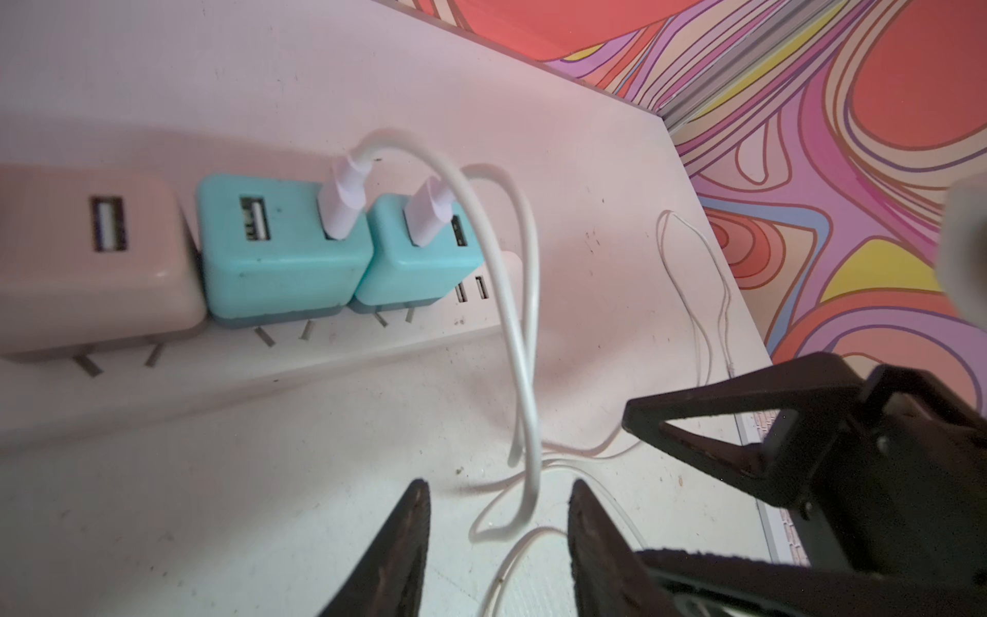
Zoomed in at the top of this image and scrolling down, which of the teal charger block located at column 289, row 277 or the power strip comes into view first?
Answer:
the teal charger block
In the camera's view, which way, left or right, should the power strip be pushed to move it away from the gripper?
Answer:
left
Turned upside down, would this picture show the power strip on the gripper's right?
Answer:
yes
